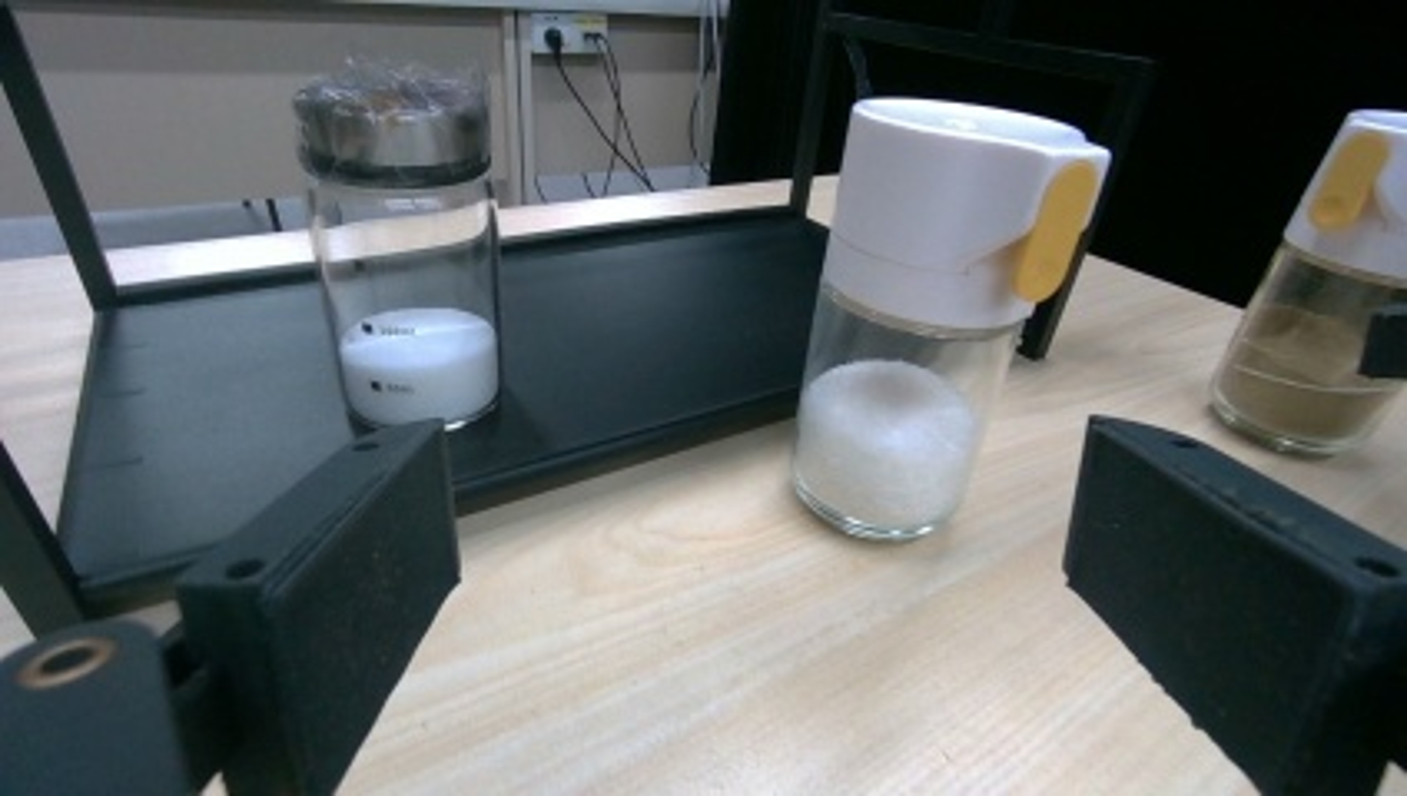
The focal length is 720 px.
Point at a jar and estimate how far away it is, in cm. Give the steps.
Position in the image: (393, 121)
Edge pixels: (317, 251), (496, 237)
Apparent size = sqrt((496 - 317)**2 + (251 - 237)**2) = 180 px
True size ~ 5.3 cm
Depth = focal length * true size / apparent size = 720 * 5.3 / 180 = 21.2 cm
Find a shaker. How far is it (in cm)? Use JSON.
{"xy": [970, 177], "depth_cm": 16.7}
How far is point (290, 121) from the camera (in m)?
1.39
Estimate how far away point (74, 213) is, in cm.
28.8
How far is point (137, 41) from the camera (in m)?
1.22
